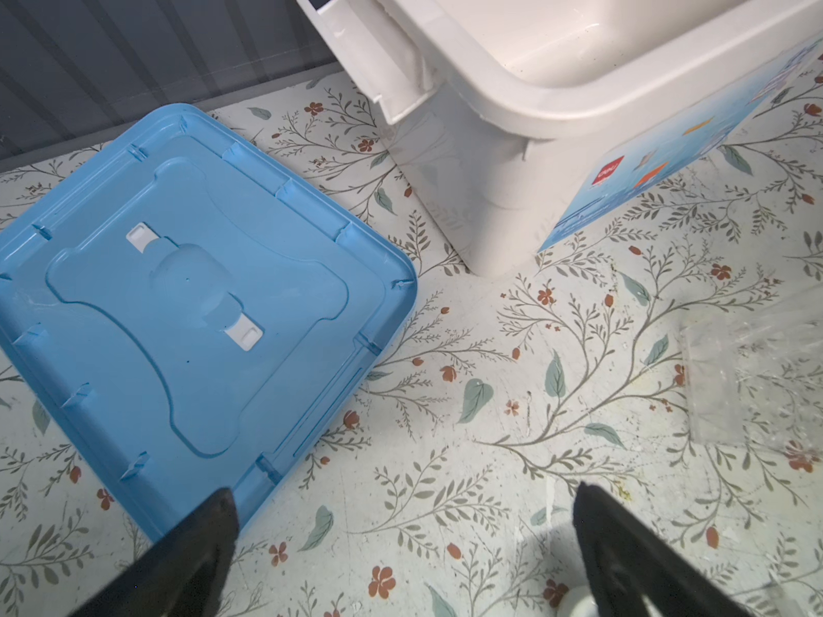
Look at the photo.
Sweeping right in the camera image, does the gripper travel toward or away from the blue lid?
away from
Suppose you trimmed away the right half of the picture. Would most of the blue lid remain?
yes
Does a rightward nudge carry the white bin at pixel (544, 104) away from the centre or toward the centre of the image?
away from the centre
